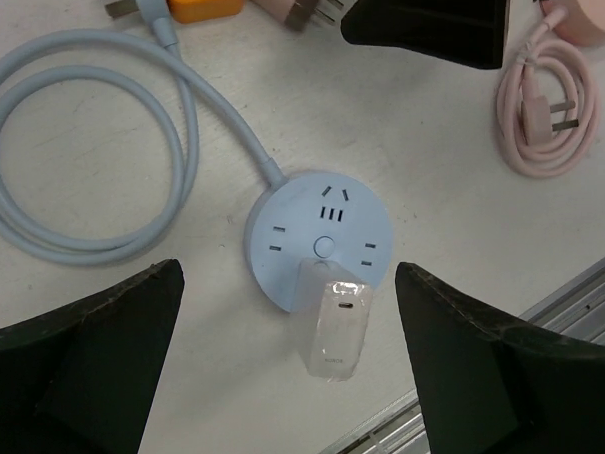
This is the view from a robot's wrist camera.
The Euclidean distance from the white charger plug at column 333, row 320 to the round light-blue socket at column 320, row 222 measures 7.3 centimeters.
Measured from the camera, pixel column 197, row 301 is 27.7 centimeters away.
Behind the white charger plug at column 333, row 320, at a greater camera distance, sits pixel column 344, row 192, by 5.2 centimeters.
